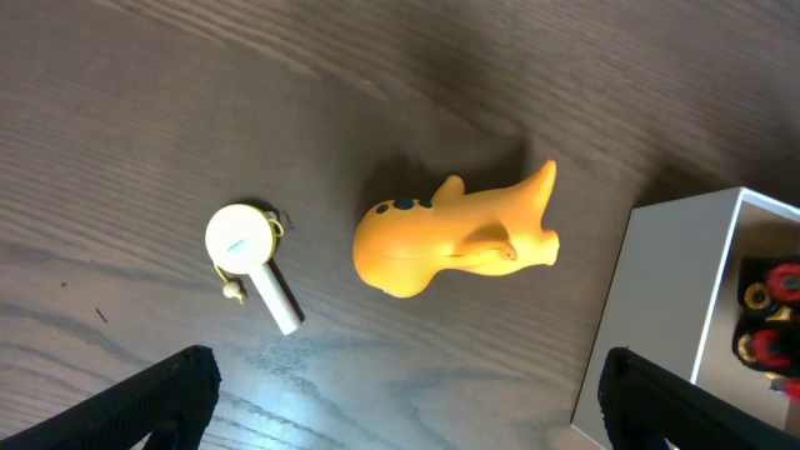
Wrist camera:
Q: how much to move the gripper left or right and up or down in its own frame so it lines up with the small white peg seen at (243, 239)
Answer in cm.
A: The gripper should go 11.5 cm left and 6.5 cm down.
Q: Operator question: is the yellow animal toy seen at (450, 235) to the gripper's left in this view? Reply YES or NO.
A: NO
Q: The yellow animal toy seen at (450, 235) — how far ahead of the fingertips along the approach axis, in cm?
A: 15.7 cm along the approach axis.
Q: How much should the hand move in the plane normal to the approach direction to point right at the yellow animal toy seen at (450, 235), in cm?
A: It's 3.0 cm right and 4.6 cm down.
